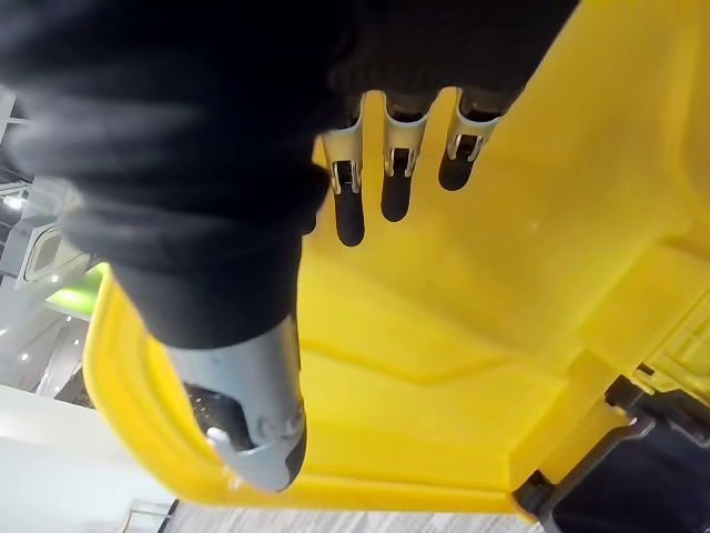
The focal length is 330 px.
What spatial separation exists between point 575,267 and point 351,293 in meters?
0.170

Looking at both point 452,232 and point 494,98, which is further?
point 452,232

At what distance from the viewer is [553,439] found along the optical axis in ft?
0.910

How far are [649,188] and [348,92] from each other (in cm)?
27.1

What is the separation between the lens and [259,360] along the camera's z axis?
71mm

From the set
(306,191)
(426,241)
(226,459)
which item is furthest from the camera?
(426,241)

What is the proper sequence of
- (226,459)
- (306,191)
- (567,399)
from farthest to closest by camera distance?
(567,399) > (226,459) > (306,191)

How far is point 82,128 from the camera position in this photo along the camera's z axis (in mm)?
44

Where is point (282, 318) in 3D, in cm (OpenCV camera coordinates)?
(-1.3, 0.8, 7.1)

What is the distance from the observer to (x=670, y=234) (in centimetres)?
24.0

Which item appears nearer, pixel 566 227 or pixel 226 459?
pixel 226 459

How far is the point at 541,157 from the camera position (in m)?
0.208

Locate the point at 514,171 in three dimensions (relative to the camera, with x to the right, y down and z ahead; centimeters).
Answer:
(10.4, -6.6, 20.7)

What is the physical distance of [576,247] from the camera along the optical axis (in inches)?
9.41

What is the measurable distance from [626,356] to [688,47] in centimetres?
20.5

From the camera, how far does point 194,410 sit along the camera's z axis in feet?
0.258

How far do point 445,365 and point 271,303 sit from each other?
0.671ft

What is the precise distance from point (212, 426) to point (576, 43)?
242 mm

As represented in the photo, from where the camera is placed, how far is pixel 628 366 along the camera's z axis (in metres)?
0.249

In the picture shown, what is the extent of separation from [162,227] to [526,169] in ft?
0.721

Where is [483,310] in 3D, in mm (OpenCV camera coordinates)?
(98, 23, 238)

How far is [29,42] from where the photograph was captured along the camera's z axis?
0.120 ft

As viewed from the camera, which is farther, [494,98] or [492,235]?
[492,235]
